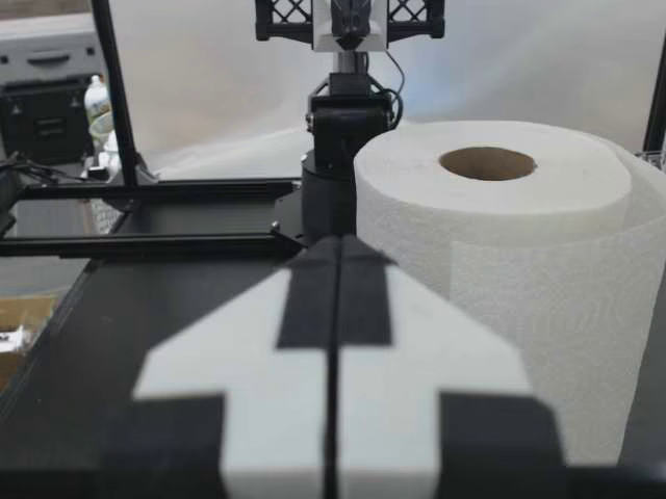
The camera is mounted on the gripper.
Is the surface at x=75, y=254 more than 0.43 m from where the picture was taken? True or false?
True
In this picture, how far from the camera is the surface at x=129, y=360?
0.631 m
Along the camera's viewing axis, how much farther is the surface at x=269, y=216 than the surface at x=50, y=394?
0.342 m
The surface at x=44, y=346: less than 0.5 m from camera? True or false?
False
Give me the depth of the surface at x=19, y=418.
0.562 m
